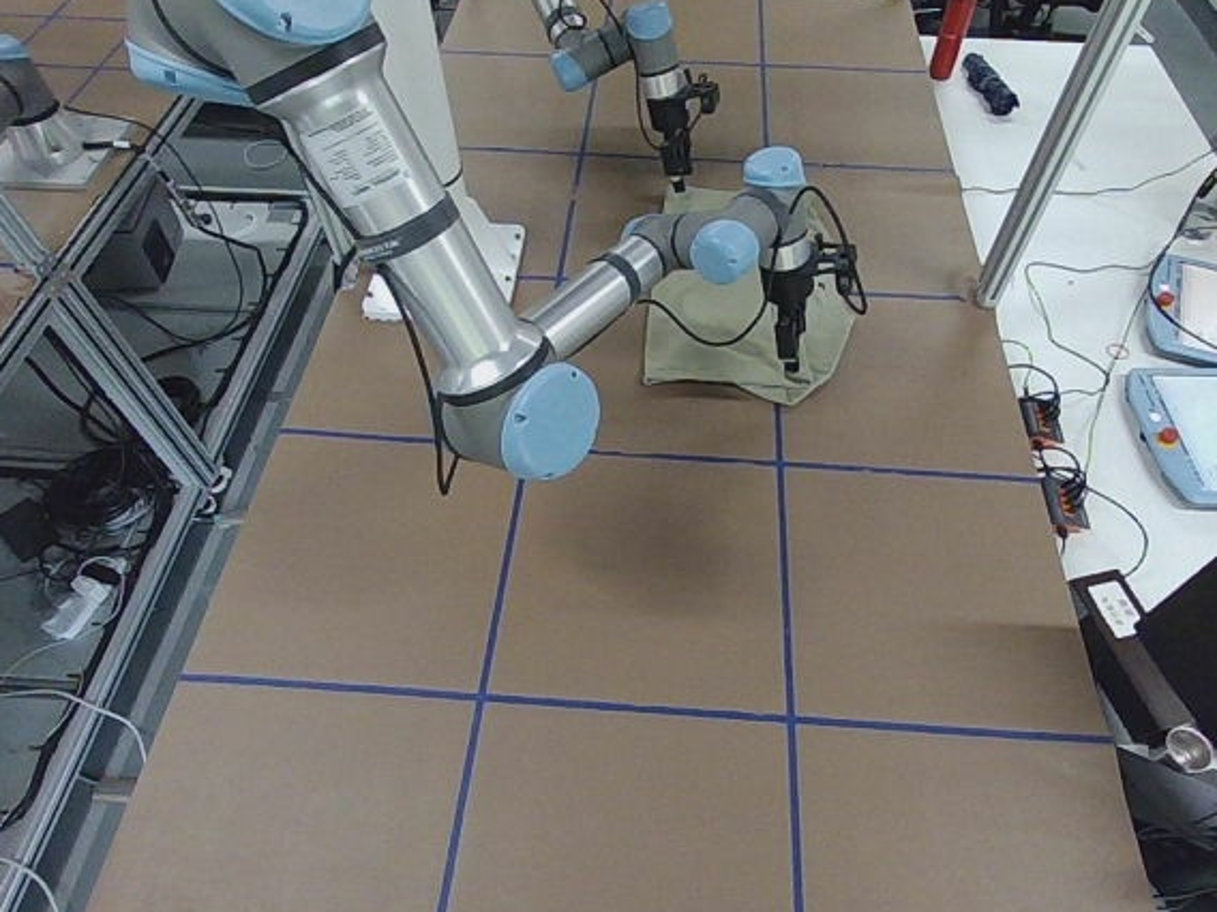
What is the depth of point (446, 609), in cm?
109.6
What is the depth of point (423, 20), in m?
1.08
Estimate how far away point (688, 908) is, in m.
0.89
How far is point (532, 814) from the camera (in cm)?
94.3
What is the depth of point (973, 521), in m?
1.18
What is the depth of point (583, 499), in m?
1.20
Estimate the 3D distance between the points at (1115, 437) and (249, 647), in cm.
144.3
